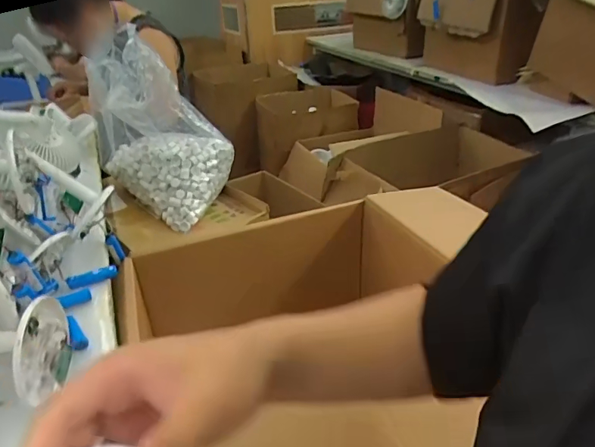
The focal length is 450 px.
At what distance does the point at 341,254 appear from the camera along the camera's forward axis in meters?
1.008

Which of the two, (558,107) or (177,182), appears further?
(558,107)

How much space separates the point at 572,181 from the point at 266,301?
83.5 centimetres

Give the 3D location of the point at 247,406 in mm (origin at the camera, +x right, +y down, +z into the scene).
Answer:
(-28, 102, 248)

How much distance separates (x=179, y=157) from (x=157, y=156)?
49 mm

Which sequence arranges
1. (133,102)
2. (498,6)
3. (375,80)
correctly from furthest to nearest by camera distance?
(375,80)
(498,6)
(133,102)

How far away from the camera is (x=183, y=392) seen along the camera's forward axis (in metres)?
0.231

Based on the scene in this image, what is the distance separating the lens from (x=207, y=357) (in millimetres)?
248

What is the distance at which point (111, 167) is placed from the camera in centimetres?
106.7

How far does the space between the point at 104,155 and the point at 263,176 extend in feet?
2.691

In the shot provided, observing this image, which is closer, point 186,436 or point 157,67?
point 186,436

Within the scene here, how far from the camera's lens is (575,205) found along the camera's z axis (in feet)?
0.718

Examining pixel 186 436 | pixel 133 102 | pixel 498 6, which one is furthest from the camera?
pixel 498 6

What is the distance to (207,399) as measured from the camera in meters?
0.235

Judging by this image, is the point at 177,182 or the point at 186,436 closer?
the point at 186,436

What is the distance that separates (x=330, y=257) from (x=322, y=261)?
0.067 ft

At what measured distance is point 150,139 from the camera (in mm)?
1052

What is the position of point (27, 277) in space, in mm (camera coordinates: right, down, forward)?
(-321, 64, 530)

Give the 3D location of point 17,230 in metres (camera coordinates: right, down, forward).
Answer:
(-0.346, 0.009, 0.551)

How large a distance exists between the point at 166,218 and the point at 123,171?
172 millimetres

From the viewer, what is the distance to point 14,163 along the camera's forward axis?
0.558 metres

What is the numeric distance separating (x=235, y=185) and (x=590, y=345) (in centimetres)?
168.2

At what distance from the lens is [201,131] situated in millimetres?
1074
